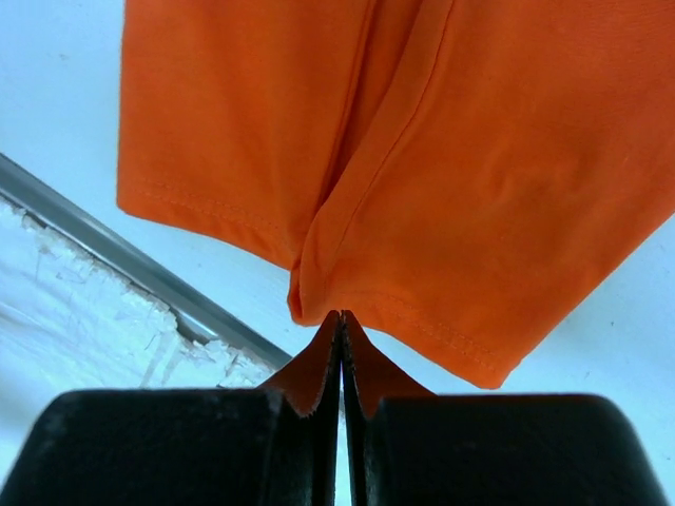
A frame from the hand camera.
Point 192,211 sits 186 mm from the camera.
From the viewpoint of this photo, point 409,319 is 182 mm away.
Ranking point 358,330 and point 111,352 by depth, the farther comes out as point 111,352.
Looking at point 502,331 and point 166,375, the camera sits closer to point 502,331.
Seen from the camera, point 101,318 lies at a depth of 245 mm.
